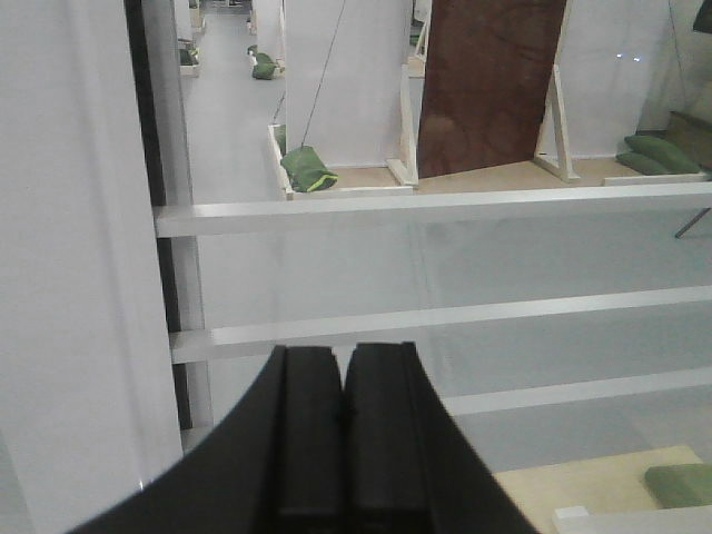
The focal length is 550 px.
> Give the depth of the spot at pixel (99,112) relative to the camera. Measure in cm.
24.1 centimeters
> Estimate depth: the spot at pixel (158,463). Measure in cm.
28.7 centimeters
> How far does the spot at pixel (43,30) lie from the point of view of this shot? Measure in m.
0.224 meters
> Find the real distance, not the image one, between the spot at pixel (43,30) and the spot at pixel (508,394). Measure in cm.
30.8 centimeters
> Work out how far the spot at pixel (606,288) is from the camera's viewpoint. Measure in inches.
12.3 inches
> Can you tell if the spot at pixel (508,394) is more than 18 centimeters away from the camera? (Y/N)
Y
